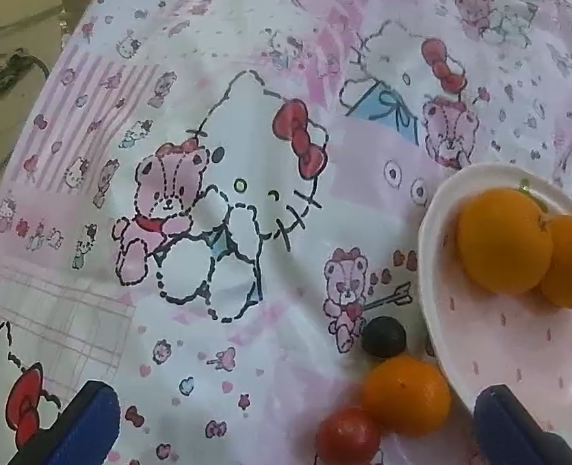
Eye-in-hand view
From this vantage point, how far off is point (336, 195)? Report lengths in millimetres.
229
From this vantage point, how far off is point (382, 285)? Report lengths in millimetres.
219
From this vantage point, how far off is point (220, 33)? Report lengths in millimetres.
254
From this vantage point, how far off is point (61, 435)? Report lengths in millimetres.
73
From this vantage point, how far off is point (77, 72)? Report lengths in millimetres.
249
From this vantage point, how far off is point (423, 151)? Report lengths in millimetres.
262
